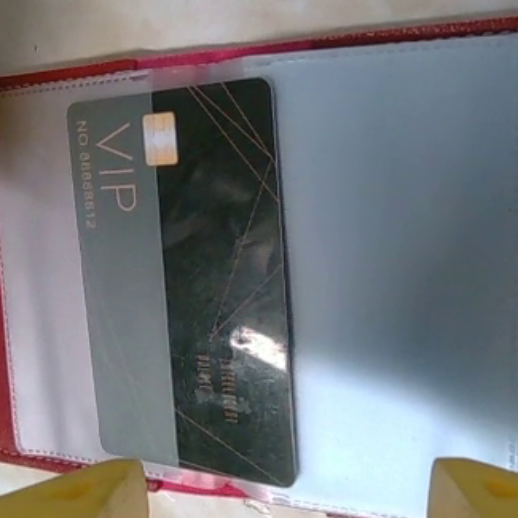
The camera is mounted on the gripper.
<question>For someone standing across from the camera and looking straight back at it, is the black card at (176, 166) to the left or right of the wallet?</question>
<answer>right</answer>
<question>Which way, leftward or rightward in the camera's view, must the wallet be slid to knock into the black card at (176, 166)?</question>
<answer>leftward</answer>
